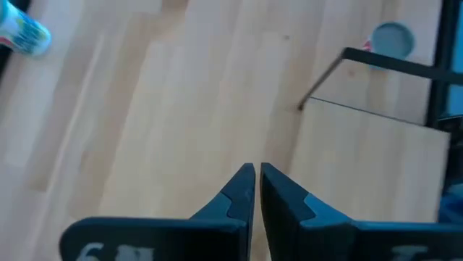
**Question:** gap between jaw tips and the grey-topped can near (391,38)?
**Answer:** 0.39 metres.

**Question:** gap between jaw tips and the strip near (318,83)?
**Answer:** 0.20 metres.

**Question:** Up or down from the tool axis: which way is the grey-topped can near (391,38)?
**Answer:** Up.

